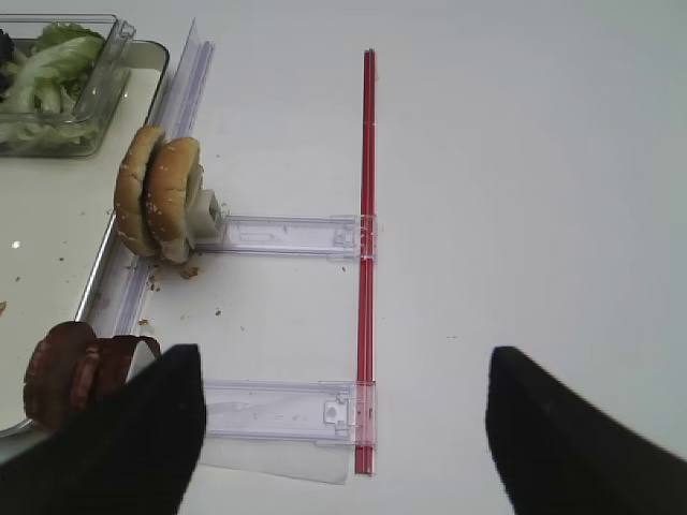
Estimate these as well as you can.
The depth of the red strip located at (366, 322) is 36.3 cm.
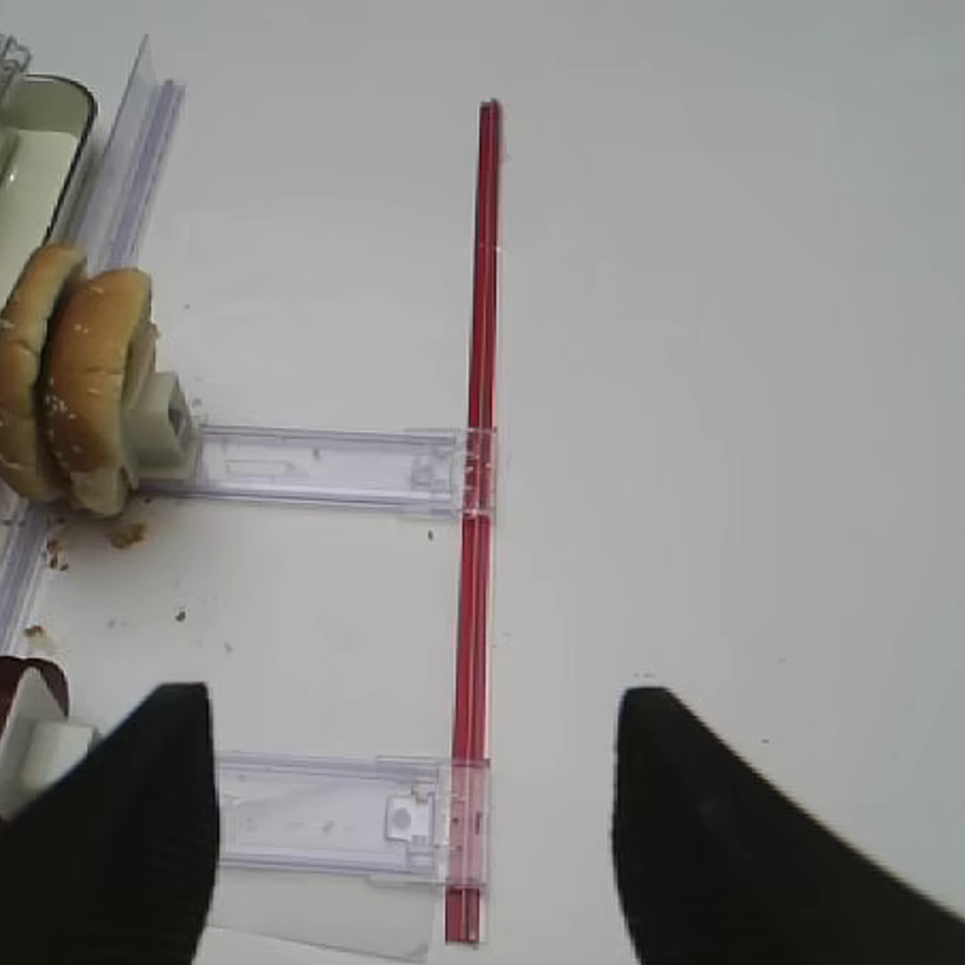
The depth of the red strip located at (476, 584) is 37.6 cm.
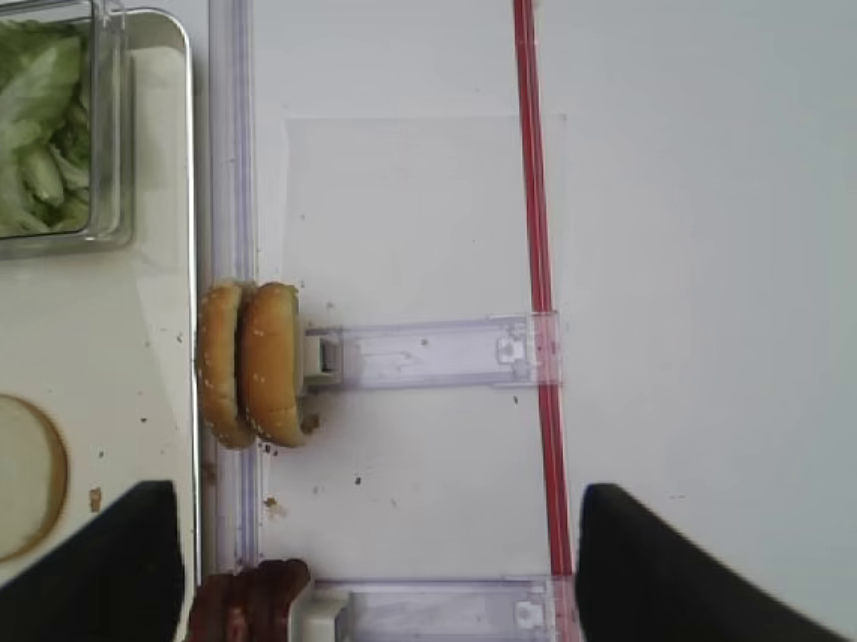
The depth of the red strip located at (548, 396) is 38.3 cm.
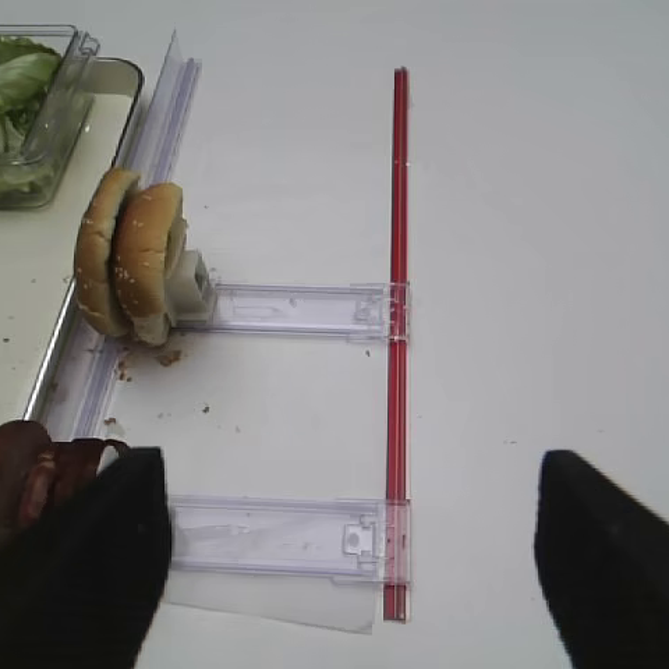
The depth of the red strip located at (395, 593) is 31.4 cm.
